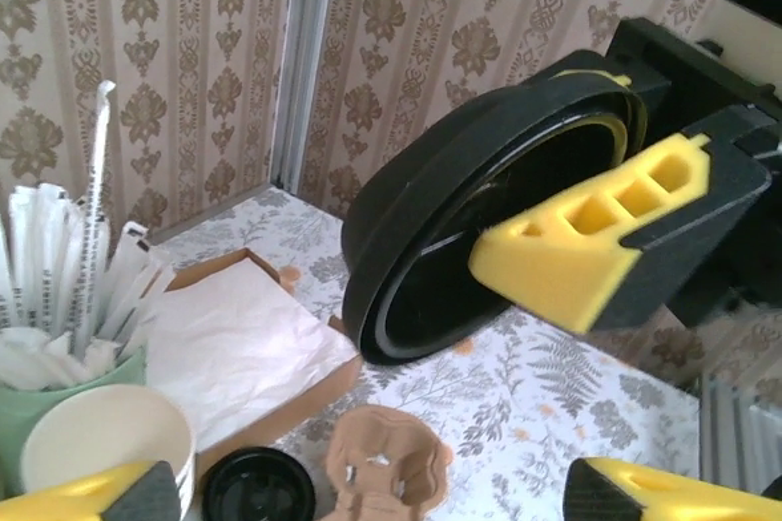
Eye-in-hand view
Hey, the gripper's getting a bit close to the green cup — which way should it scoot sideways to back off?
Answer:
right
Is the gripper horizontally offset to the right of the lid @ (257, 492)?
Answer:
Yes
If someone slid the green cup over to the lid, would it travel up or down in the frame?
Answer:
down
